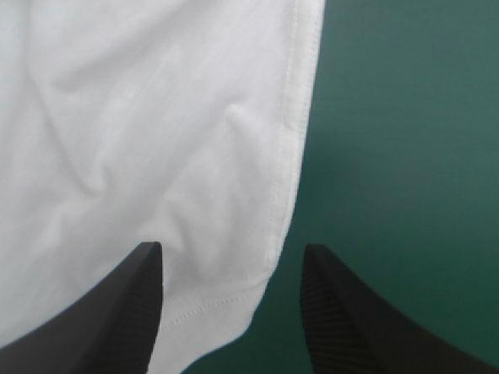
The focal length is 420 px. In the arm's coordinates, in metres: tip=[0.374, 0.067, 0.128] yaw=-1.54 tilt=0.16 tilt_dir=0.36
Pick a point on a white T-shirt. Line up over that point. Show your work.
White T-shirt: pixel (133, 111)
Going straight down, the gripper lands at: (236, 221)
Error right in the image ≈ -0.041 m
Error up in the image ≈ 0.041 m
Image right, in the arm's axes = (cos(yaw), sin(yaw)) = (cos(-1.54), sin(-1.54)) = (0.031, -1.000)
Image up, in the arm's axes = (-sin(yaw), cos(yaw)) = (1.000, 0.031)
Move = error right × image right + error up × image up = -0.041 × (0.031, -1.000) + 0.041 × (1.000, 0.031) = (0.040, 0.042) m
Target = tip + move = (0.374, 0.067) + (0.040, 0.042) = (0.414, 0.109) m
Distance to move = √(0.040² + 0.042²) = 0.058 m
Lined up before moving (within 0.02 m)? 0.058 ≥ 0.02, so no
